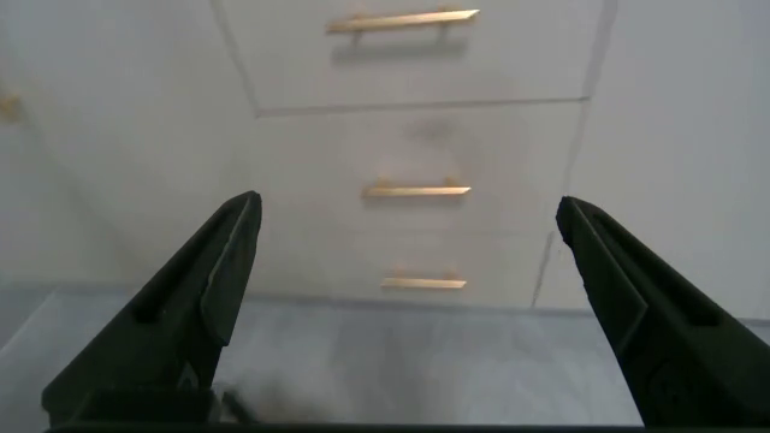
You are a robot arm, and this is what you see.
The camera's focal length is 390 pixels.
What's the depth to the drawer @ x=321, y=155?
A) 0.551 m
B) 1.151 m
A
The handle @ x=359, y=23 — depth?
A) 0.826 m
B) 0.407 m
B
